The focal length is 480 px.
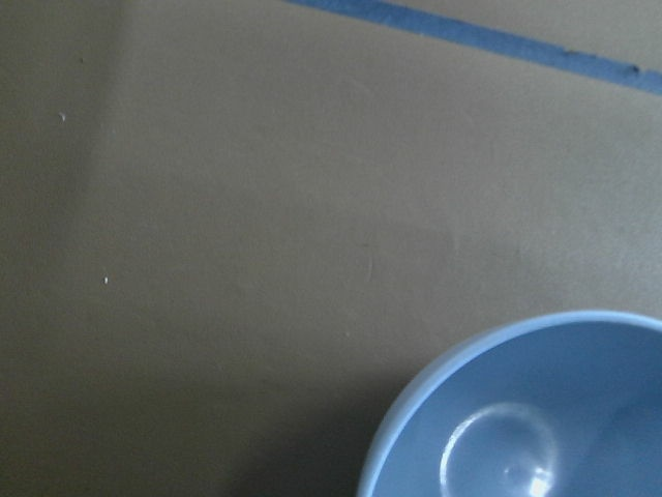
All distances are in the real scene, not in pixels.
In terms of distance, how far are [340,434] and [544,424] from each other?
76mm

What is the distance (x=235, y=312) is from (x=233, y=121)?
7.3cm

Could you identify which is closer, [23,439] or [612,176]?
[23,439]

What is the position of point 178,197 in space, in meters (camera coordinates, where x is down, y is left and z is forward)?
(-0.021, 0.058, 0.183)

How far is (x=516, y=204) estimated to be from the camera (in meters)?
0.193

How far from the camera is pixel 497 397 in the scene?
0.177 meters

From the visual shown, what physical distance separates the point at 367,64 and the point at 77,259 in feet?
0.440

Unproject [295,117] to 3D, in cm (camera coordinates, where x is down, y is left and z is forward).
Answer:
(-5.2, 1.4, 18.8)

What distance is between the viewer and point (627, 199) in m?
0.196

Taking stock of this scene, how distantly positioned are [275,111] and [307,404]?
0.372 ft

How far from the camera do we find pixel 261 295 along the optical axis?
18.4 centimetres

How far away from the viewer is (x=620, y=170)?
0.197 m

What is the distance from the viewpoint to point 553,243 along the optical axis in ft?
0.634

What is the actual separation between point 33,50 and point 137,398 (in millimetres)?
137

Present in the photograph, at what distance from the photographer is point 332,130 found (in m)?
0.188

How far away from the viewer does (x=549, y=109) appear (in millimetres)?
196

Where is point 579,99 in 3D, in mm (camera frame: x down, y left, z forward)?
(-62, -102, 197)

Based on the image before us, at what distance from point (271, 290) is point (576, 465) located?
5.18 inches

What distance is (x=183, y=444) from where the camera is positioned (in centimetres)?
17.9
